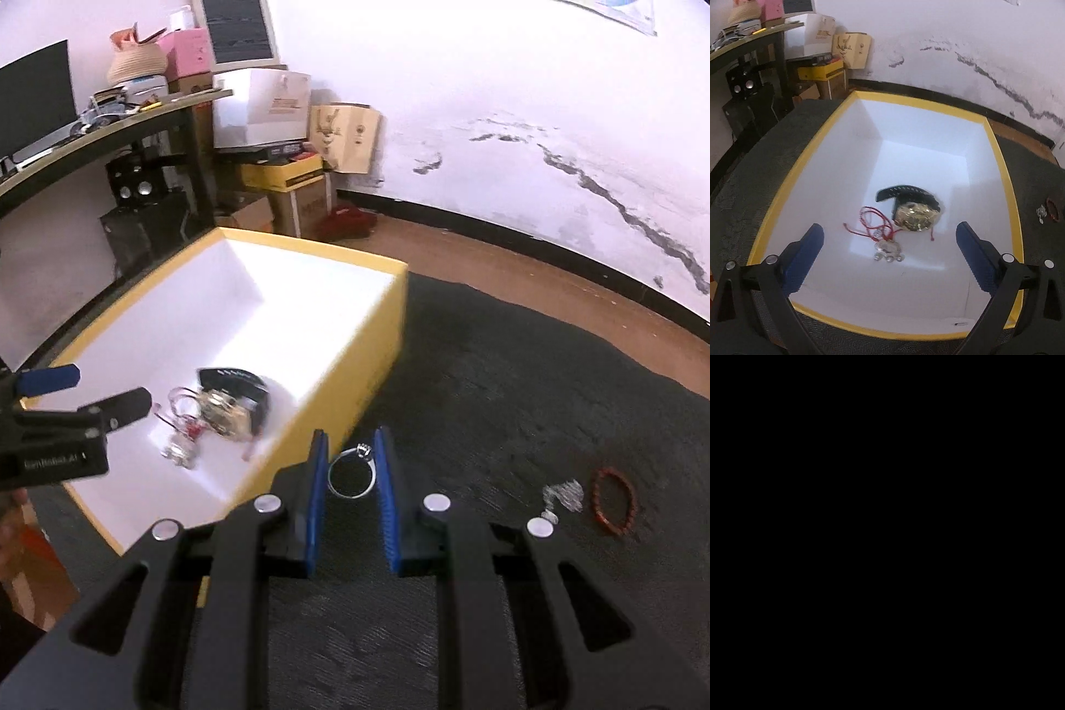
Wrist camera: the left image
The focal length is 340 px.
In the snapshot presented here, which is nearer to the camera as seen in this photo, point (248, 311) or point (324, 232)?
point (248, 311)

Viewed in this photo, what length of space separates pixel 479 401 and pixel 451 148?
4.494 ft

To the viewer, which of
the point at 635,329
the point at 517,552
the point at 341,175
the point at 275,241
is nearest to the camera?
the point at 517,552

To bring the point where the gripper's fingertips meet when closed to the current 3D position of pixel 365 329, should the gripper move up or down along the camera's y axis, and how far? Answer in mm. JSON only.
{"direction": "up", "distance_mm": 56}

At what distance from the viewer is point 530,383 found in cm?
32.8

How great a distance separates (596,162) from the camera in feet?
3.042

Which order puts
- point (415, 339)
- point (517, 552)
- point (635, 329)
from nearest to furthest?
1. point (517, 552)
2. point (415, 339)
3. point (635, 329)

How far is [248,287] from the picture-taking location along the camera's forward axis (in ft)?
1.383

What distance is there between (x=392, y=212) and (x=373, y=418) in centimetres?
153.6

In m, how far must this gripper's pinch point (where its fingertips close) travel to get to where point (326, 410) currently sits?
0.101

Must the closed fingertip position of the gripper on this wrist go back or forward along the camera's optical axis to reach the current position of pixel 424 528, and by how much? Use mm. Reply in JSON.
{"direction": "back", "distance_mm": 59}

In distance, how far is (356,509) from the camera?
248 millimetres

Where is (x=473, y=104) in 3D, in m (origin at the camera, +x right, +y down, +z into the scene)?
(0.498, -1.047, 1.046)

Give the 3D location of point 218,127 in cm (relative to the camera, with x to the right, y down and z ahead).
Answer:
(-54.9, -92.6, 104.4)

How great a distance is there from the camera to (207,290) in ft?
1.254

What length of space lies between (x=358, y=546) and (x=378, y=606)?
0.051m

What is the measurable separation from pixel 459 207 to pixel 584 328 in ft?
2.619

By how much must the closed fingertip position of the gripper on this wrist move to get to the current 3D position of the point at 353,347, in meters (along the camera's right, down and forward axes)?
(-0.001, -0.042, 0.110)

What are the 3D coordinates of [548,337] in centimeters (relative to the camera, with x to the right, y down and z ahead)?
(24.7, -2.2, 37.8)

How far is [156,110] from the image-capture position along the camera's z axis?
1.855 ft

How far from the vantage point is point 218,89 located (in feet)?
2.242

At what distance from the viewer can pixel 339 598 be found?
198 mm

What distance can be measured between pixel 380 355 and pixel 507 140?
1.344m

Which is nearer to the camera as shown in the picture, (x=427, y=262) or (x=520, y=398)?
(x=520, y=398)

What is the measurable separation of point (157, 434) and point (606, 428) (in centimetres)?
47.4

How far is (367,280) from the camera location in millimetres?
316

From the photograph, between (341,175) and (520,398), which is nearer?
(520,398)
